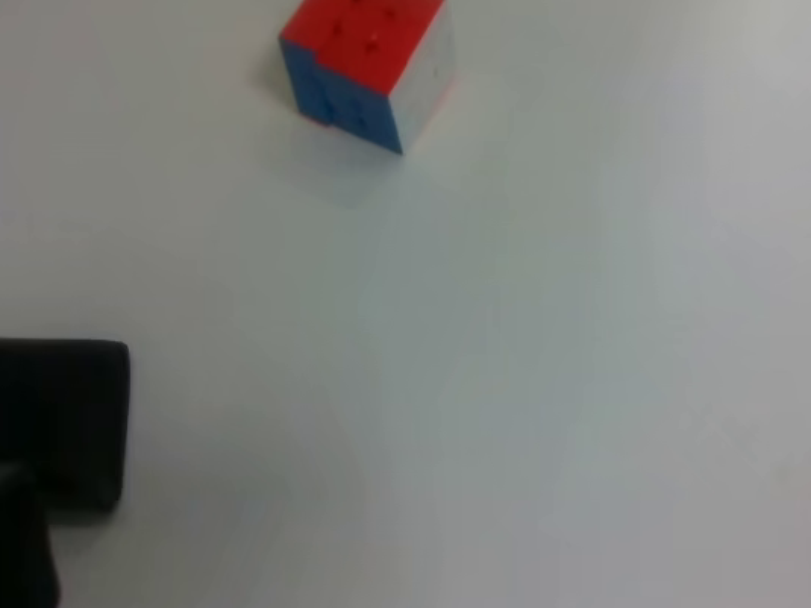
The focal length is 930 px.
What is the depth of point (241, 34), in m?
0.453
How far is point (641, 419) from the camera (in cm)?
37.9
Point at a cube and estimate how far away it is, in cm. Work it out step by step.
Location: (366, 46)
Edge pixels: (291, 18), (446, 86)
Size in pixels = √((446 − 291)² + (86 − 18)²) = 169 px
Real size ≈ 7.6 cm
Distance from the camera = focal length × real size ÷ size in pixels = 930 × 7.6 ÷ 169 = 41.8 cm
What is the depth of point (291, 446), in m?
0.378
